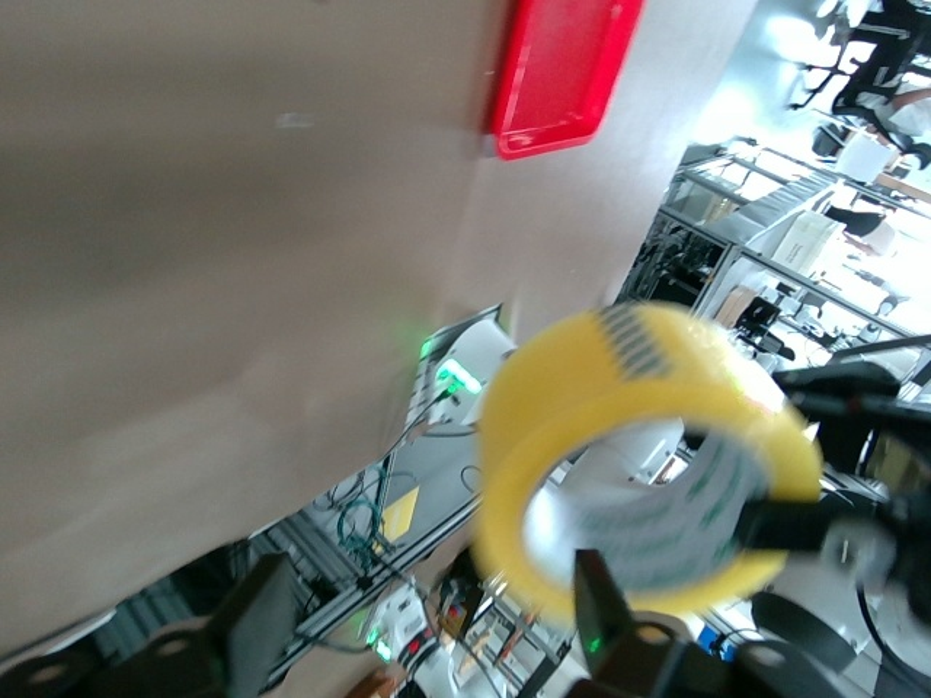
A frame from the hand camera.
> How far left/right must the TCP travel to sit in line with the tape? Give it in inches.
right 3.0
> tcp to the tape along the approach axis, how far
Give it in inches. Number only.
3.8
